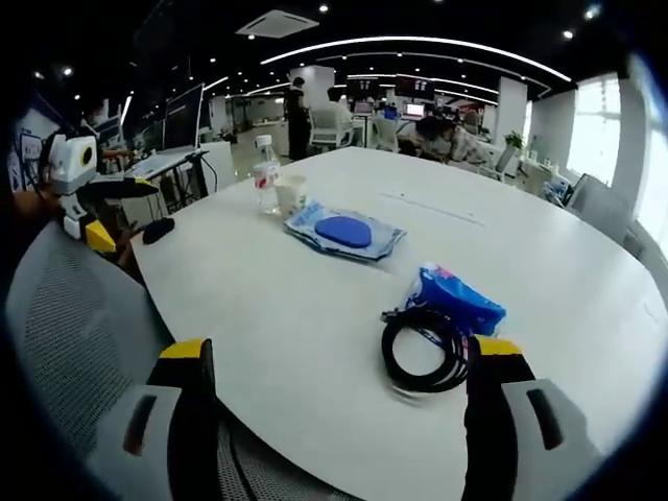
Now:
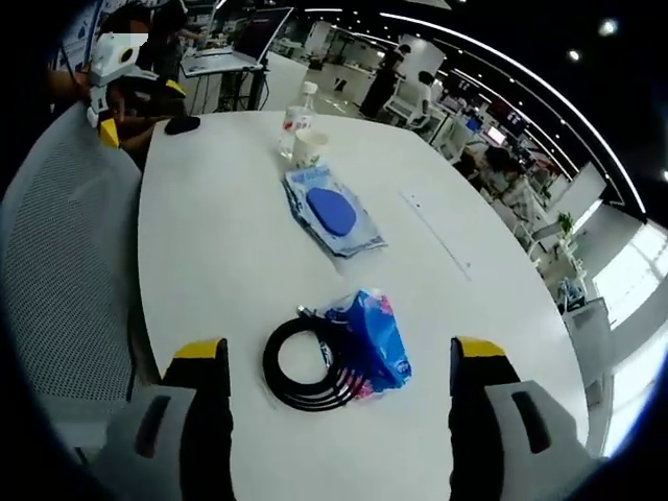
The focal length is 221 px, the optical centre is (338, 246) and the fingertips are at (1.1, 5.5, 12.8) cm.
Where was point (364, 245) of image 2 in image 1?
[392, 241]
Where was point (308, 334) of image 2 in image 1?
[405, 332]
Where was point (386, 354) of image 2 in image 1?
[475, 301]
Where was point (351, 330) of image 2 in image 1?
[434, 304]
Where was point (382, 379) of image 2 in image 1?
[486, 323]
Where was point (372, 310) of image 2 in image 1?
[438, 278]
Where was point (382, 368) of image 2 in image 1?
[480, 314]
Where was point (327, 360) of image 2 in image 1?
[435, 341]
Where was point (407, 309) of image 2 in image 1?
[457, 268]
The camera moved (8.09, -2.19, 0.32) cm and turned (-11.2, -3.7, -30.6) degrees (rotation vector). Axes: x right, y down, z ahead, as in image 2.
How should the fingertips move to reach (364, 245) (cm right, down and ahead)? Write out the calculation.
Match in image 1: (392, 241)
Lens distortion: small
Corrected for the turn = (392, 241) rotated by (11.2, 3.7, 30.6) degrees = (414, 232)
Disparity in x = 414 − 364 = 50 px
Pixels from centre = 414 − 338 = 76 px
Depth = (focal length × move right − pixels from centre × move ahead) ÷ disparity = (221 × 8.09 − 76 × 0.32) ÷ 50 = (1787.89 − 24.32) ÷ 50 = 1763.57 ÷ 50 = 35.3 cm
Right of the camera ≈ 4.3 cm
Down from the camera ≈ 0.0 cm
From the fingertips = (right, down, depth) − fingertips = (4.3, 0.0, 35.3) − (1.1, 5.5, 12.8) = (3.2, -5.5, 22.5) cm
Between the fingers? no
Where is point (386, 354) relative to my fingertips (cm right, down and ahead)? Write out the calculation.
Match in image 1: (475, 301)
Lens distortion: too large to triangulate
Depth by eye ≈ 23.6 cm
Right of the camera ≈ 5.8 cm
Down from the camera ≈ 12.9 cm
From the fingertips = (right, down, depth) − fingertips = (5.8, 12.9, 23.6) − (1.1, 5.5, 12.8) = (4.7, 7.4, 10.8) cm
Between the fingers? no
